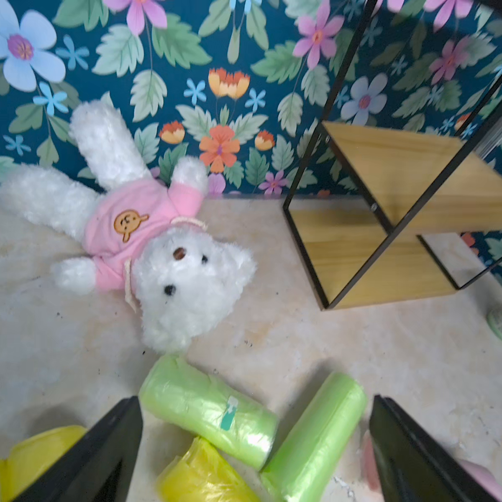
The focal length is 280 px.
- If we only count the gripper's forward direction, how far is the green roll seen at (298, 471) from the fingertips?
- 8 cm
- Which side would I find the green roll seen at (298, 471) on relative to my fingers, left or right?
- right
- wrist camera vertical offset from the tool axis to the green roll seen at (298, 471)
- 20 cm down
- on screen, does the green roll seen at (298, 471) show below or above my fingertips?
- below
